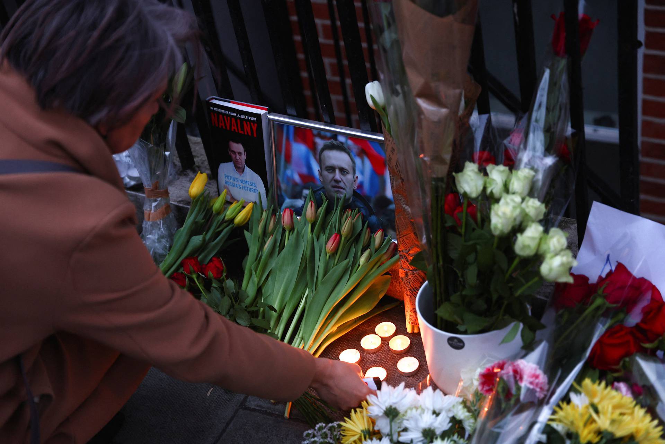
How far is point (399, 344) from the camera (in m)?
1.594
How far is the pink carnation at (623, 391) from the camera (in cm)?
102.5
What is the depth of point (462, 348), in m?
1.248
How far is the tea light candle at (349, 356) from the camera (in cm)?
159.1
